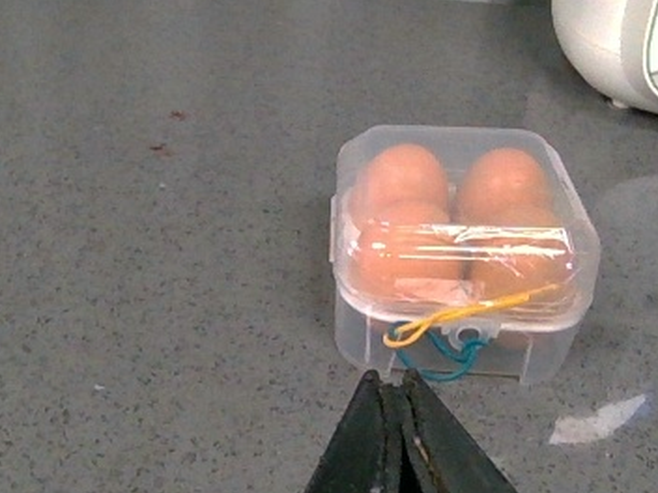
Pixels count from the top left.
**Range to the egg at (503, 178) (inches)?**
I'd estimate 12.4 in.

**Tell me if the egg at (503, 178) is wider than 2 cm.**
Yes

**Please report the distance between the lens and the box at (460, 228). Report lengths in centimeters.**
It's 28.5 cm away.

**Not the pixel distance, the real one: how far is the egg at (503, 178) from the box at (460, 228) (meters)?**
Close to 0.045 m.

